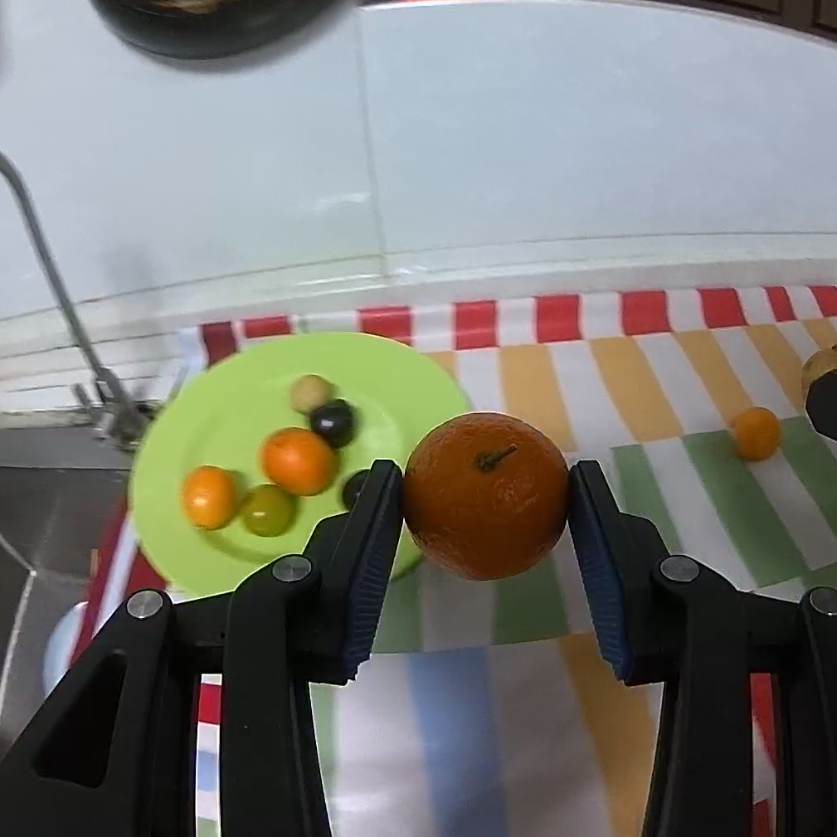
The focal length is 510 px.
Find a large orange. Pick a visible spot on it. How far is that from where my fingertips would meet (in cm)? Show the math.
Where the fingertips would meet: pixel (483, 476), depth ≈ 13.1 cm
Large orange: pixel (483, 482), depth ≈ 10.2 cm
Ahead = object depth − fingertip depth = 10.2 − 13.1 = -2.9 cm
Right of the fingertips ≈ 0.0 cm
Down from the fingertips ≈ -0.6 cm
Straight-line distance = √(ahead² + right² + down²) = √((-2.9)² + 0.0² + (-0.6)²) = 3.0 cm
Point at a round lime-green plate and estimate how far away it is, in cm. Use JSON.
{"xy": [221, 418], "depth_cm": 31.3}
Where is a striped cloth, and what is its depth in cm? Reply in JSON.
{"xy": [488, 732], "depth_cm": 17.1}
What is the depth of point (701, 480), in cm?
27.7
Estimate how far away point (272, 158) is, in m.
0.319
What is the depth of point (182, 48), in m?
0.244
